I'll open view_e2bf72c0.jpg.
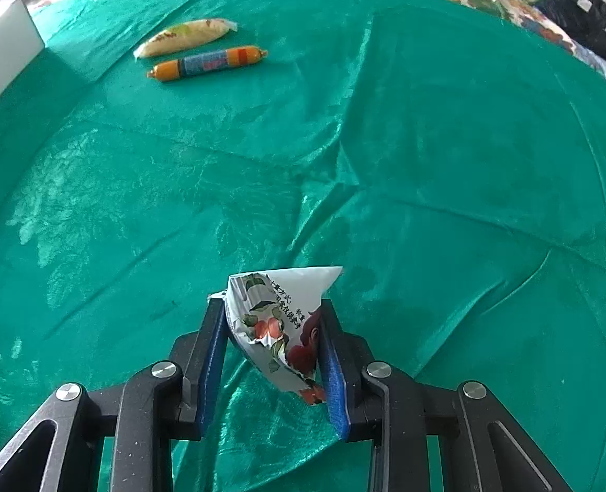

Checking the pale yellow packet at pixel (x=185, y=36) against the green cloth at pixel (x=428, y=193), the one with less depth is the green cloth.
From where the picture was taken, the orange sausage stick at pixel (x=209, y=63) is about 22 cm away.
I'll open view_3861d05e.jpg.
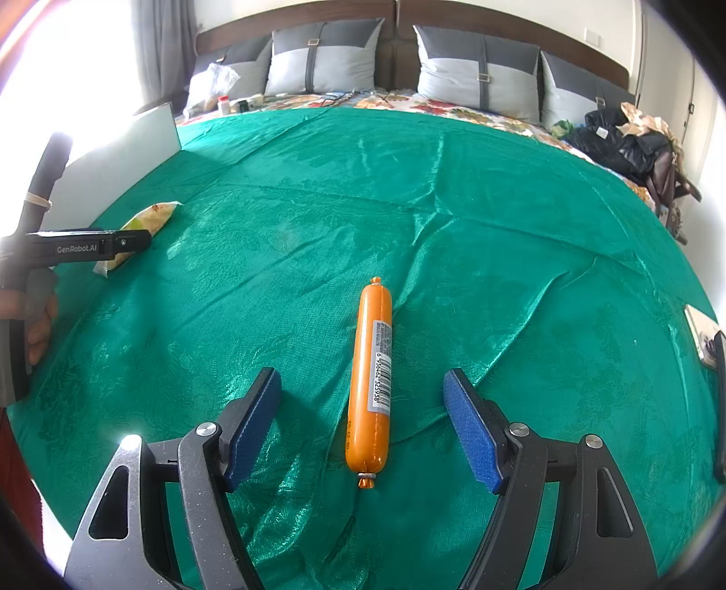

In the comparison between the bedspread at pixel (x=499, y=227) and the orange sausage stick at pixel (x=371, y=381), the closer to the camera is the orange sausage stick.
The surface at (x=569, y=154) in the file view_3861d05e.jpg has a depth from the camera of 38 cm.
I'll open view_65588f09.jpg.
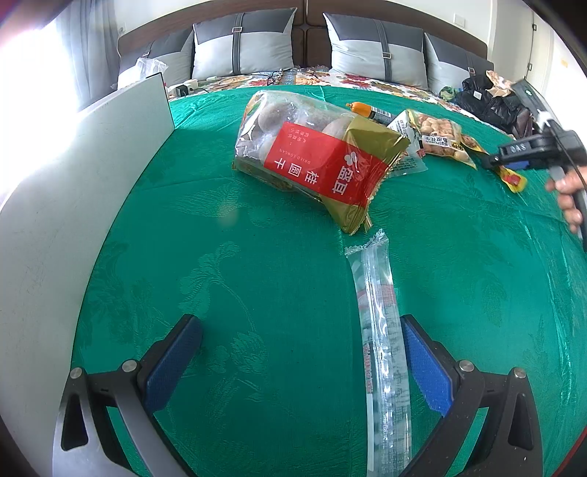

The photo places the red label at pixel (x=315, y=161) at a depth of 12 cm.
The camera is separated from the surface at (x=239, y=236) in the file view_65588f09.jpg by 14 cm.
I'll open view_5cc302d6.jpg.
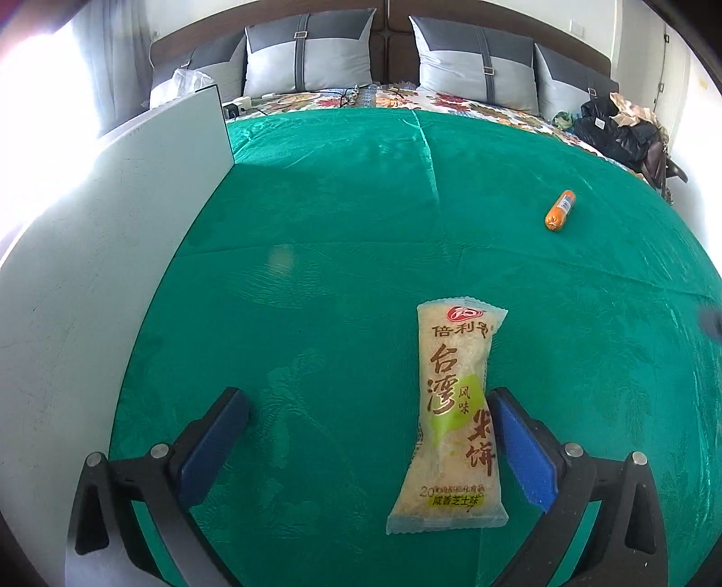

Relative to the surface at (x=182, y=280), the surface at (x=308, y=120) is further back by 19 cm.
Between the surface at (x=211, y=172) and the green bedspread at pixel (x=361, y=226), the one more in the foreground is the green bedspread at pixel (x=361, y=226).
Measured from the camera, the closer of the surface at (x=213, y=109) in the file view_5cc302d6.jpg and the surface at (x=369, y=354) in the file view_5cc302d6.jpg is the surface at (x=369, y=354) in the file view_5cc302d6.jpg.
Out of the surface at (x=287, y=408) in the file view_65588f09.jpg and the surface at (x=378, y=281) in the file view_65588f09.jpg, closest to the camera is the surface at (x=287, y=408) in the file view_65588f09.jpg.
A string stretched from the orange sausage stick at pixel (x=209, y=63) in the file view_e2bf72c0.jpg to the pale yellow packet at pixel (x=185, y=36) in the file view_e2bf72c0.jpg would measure 6 cm.
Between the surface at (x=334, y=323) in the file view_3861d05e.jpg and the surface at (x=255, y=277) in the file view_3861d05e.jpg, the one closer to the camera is the surface at (x=334, y=323) in the file view_3861d05e.jpg.
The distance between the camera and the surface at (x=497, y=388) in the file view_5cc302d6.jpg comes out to 10 cm.
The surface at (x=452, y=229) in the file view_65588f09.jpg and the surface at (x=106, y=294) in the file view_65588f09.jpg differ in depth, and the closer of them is the surface at (x=106, y=294) in the file view_65588f09.jpg.
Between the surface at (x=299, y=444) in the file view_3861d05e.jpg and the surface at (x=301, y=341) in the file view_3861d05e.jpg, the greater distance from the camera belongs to the surface at (x=301, y=341) in the file view_3861d05e.jpg.
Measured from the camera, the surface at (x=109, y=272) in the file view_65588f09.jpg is 13 cm away.
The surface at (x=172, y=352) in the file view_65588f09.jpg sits 8 cm from the camera.
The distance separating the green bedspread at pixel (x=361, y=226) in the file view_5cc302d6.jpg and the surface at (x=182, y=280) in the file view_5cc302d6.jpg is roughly 12 cm.
